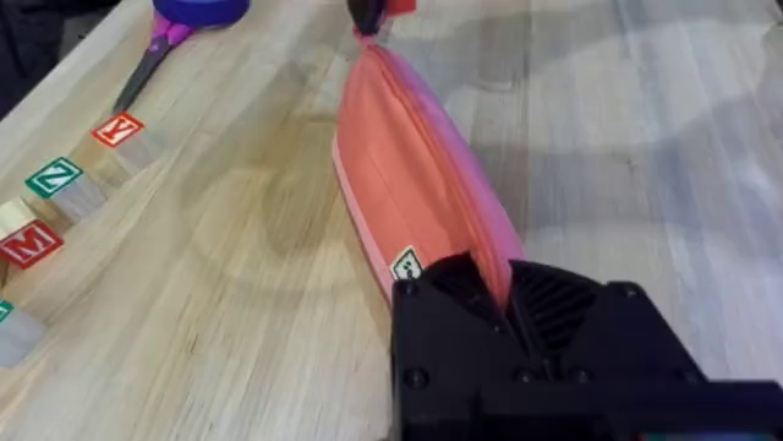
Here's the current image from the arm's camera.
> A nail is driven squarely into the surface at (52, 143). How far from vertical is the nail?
roughly 0 degrees
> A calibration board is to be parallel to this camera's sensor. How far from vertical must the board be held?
roughly 55 degrees
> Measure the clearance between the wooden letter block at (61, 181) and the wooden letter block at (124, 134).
roughly 0.025 m
